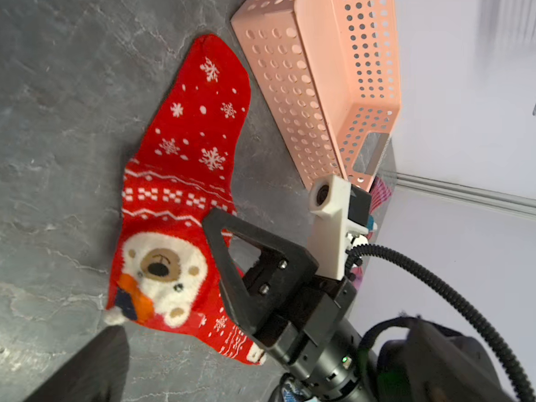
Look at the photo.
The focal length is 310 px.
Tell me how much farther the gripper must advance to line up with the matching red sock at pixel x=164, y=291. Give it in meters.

0.098

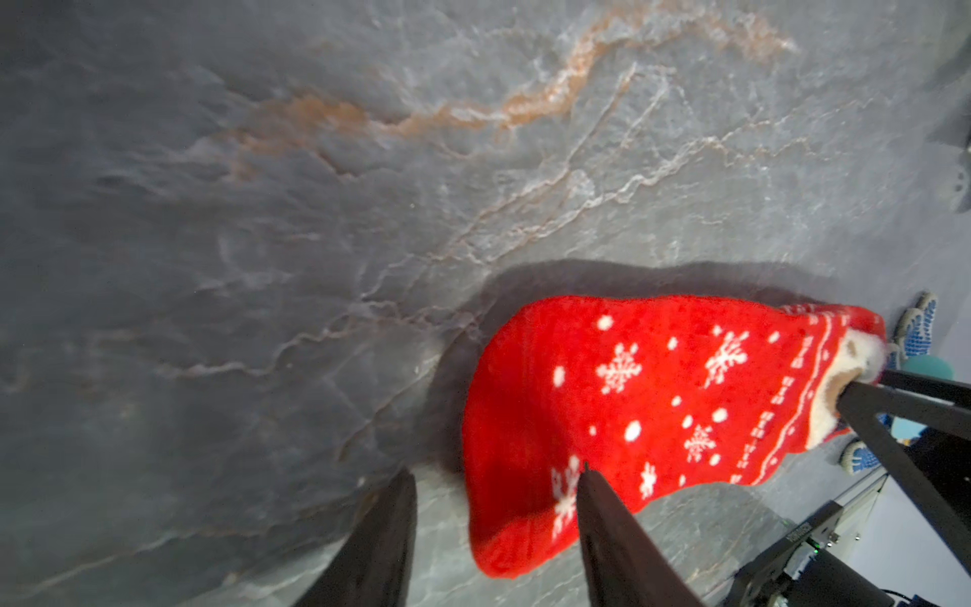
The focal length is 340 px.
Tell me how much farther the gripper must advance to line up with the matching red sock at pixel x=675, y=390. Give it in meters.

0.028

